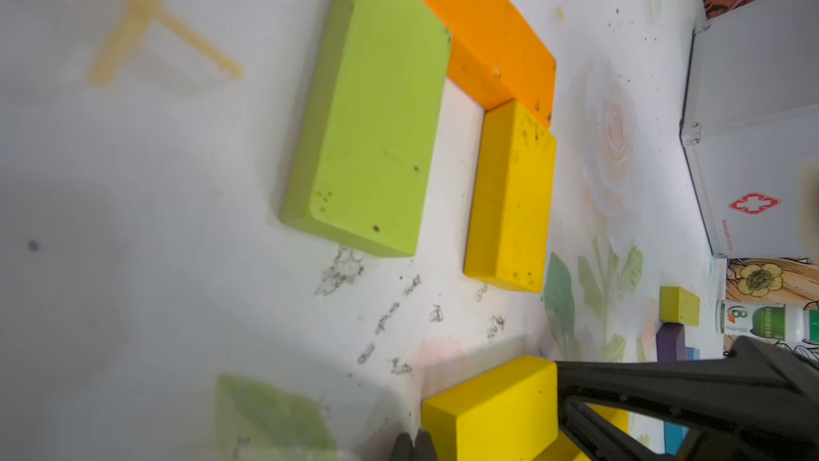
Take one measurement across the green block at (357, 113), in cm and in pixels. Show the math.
True span ≈ 3.2 cm
Endpoints: (308, 102), (435, 131)
Span in pixels = √((435 − 308)² + (131 − 102)²) = 130 px
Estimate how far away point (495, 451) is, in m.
0.106
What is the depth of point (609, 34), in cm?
20.6
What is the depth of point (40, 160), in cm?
5.0
